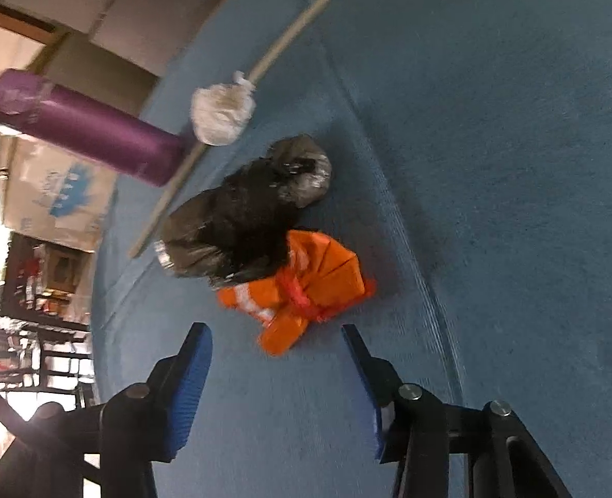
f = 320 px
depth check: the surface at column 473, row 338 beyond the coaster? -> I don't see the coaster anywhere in the frame.
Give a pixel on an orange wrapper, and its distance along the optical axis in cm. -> column 301, row 296, 15.5 cm
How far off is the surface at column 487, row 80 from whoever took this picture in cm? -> 13.8 cm
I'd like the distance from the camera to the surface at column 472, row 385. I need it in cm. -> 11.6 cm
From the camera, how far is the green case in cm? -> I don't see a green case.
